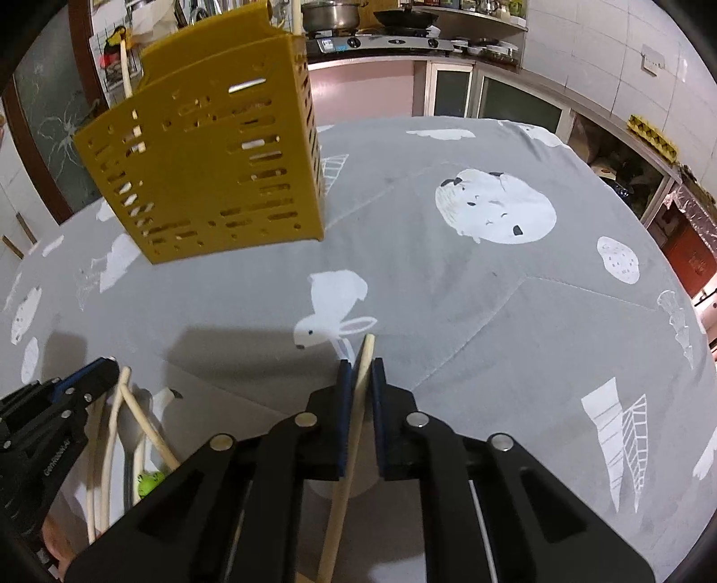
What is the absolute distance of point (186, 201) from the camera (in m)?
0.141

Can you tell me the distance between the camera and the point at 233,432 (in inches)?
4.36

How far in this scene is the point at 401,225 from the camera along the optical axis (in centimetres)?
18.0

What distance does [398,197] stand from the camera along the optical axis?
197 mm

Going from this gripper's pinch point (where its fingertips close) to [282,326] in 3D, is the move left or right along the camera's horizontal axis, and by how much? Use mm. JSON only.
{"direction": "left", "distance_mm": 42}

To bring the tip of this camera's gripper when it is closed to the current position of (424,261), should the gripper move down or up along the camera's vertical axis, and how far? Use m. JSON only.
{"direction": "up", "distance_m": 0.056}

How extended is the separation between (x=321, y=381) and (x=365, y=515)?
67mm

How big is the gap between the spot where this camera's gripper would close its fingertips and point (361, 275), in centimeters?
5.6

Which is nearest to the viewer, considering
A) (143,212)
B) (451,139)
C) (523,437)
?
(523,437)

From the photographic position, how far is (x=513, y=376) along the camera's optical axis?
0.391 ft

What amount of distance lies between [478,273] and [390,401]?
0.104 meters

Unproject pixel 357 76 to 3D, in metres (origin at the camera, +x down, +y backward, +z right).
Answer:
(-0.861, -0.845, -0.008)

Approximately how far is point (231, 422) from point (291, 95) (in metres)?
0.159

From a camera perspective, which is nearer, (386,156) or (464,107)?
(386,156)

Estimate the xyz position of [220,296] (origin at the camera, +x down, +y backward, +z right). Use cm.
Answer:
(0.1, -15.6, -8.6)

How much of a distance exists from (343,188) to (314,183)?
0.205 feet

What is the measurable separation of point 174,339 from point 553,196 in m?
0.325

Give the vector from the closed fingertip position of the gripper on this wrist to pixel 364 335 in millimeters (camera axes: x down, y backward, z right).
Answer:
(-16, -9, 1)

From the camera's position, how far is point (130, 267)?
6.99 inches

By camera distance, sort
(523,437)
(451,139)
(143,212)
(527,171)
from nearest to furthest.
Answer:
(523,437) → (143,212) → (527,171) → (451,139)

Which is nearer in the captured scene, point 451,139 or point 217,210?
point 217,210

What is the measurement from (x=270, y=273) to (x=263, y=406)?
0.081 meters

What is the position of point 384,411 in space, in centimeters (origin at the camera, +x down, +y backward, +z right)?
(3.7, -8.2, 0.8)

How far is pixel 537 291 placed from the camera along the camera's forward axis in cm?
14.6

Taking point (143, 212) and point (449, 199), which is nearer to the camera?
point (143, 212)

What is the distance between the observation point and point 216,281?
0.535 feet

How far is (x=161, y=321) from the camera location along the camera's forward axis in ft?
0.482
